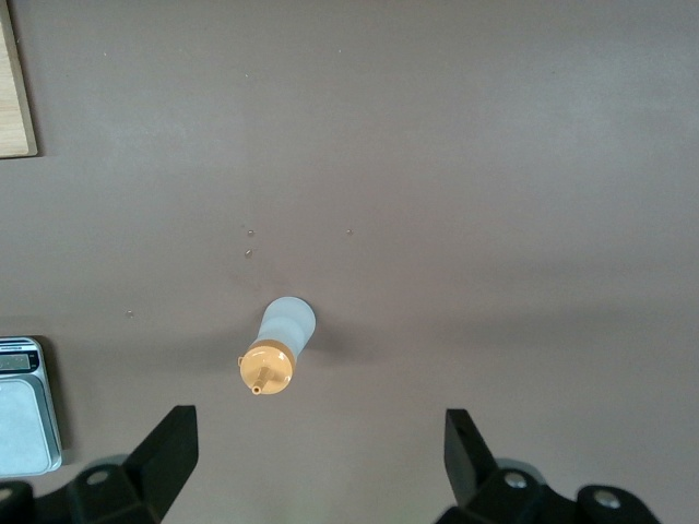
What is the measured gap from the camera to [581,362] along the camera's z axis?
1.938 feet

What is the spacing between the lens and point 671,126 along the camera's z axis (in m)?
0.529

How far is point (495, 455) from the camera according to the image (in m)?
0.620

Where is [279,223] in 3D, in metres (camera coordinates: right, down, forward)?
(-0.096, -0.053, 0.557)

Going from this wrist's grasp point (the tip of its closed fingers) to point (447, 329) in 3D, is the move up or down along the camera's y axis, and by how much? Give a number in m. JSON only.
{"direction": "down", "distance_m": 0.030}

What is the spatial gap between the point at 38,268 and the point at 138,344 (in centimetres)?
16.7

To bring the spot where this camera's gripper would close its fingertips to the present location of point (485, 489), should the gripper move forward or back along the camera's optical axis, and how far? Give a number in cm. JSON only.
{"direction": "back", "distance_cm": 6.2}

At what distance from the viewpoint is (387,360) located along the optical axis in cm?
59.2

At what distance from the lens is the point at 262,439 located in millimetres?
618

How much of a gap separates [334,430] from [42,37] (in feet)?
2.095

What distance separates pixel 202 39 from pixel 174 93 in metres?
0.074

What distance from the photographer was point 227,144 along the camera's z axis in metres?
0.538

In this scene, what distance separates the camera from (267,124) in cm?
53.3

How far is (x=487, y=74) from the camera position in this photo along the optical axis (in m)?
0.519

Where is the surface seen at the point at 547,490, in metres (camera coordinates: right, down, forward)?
(0.050, 0.058, 0.107)

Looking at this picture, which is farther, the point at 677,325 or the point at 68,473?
the point at 68,473

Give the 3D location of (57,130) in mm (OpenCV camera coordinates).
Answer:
(-378, -171, 536)

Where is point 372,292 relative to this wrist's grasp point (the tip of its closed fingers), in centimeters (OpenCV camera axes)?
(3.9, -2.2, 41.0)

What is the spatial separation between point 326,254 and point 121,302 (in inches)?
11.46

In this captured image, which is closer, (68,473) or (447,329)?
(447,329)

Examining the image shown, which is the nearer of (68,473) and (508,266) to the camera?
(508,266)

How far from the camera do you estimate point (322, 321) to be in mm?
582

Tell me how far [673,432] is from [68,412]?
884mm

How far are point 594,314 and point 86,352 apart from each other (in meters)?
0.712

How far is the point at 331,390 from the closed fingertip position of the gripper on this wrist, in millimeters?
454
